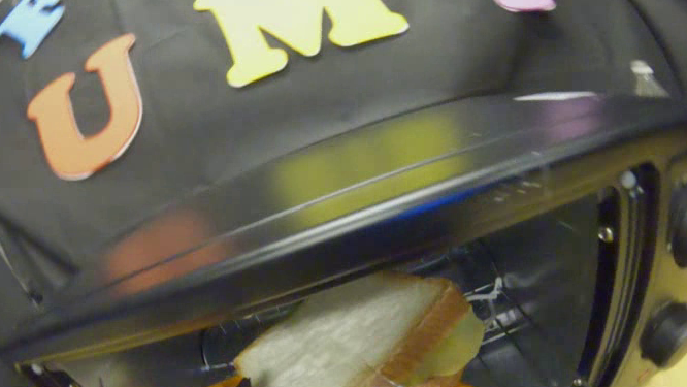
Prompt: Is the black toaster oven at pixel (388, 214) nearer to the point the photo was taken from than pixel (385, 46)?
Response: yep

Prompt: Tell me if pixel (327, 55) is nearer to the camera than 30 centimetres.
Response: nope

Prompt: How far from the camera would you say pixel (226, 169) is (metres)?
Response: Its depth is about 0.547 metres.

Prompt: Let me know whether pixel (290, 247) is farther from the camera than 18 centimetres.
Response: nope

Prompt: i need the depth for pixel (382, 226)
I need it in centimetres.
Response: About 8.0 centimetres from the camera.

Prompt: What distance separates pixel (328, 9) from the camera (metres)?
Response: The camera is 0.530 metres from pixel (328, 9).

